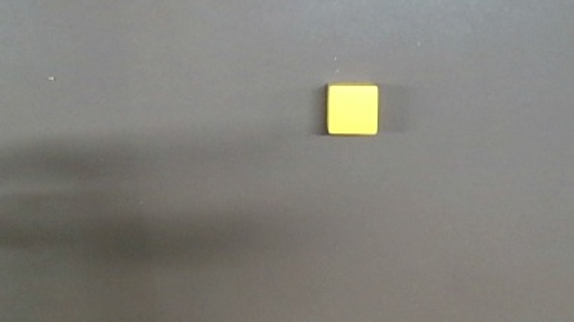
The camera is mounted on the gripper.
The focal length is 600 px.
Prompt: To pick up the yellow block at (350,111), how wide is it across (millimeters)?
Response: ~53 millimeters

